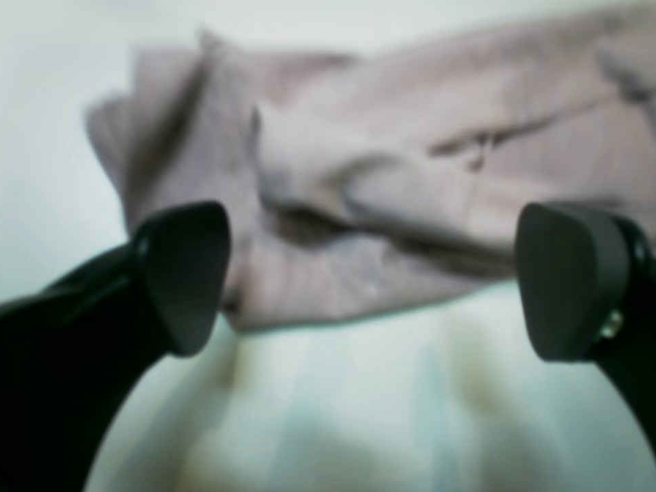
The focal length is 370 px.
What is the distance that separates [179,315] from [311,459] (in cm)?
13.4

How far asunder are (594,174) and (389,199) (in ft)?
0.525

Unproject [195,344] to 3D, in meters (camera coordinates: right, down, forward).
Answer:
(-0.029, 0.022, 0.087)

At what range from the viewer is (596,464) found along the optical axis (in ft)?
0.671

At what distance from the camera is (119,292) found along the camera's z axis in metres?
0.068

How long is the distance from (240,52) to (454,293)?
173 mm

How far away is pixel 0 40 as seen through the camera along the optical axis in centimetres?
18.7

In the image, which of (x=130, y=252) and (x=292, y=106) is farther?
(x=292, y=106)

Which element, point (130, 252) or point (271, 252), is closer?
point (130, 252)

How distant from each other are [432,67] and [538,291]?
19.2 centimetres

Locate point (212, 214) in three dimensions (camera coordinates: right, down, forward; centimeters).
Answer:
(-2.7, -0.8, 9.2)

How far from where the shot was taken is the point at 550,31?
0.798 ft

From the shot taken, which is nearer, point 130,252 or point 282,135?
point 130,252

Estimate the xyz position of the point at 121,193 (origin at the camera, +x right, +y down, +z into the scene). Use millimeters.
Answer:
(-92, -24, 181)

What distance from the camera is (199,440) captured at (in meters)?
0.172

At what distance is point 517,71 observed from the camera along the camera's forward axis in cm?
23.5

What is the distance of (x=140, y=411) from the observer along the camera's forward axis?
170 millimetres

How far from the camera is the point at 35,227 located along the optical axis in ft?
0.570

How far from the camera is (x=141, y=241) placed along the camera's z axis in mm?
71

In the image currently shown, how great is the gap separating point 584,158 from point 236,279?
0.775ft

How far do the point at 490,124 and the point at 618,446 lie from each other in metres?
0.219
